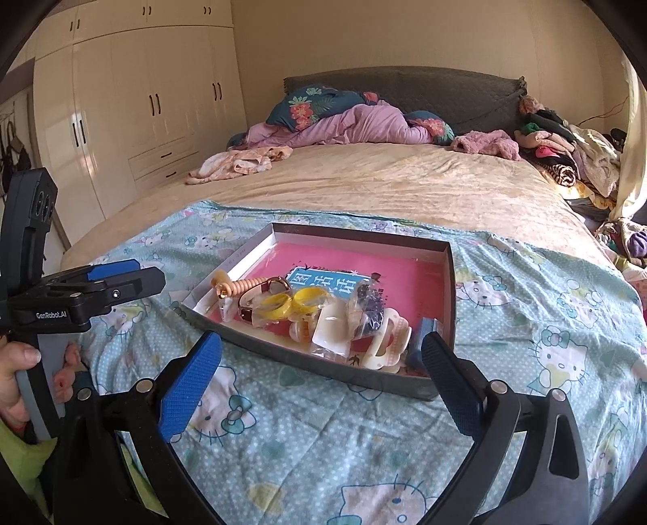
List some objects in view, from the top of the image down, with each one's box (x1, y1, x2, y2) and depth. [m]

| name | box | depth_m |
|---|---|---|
| gray headboard | [284, 66, 527, 135] | 1.317 |
| blue floral pillow | [266, 85, 380, 132] | 1.250 |
| pink blanket | [240, 101, 433, 149] | 1.263 |
| blue floral pillow | [404, 110, 455, 146] | 1.197 |
| pink blanket | [450, 130, 522, 161] | 1.015 |
| orange patterned cloth | [186, 146, 293, 185] | 1.039 |
| shallow cardboard box | [181, 223, 455, 399] | 0.301 |
| spiral hair tie | [211, 270, 267, 298] | 0.278 |
| yellow hair tie | [292, 286, 329, 315] | 0.242 |
| yellow hair tie | [255, 293, 292, 321] | 0.240 |
| white card | [312, 298, 351, 358] | 0.233 |
| white hair claw clip | [361, 308, 412, 373] | 0.212 |

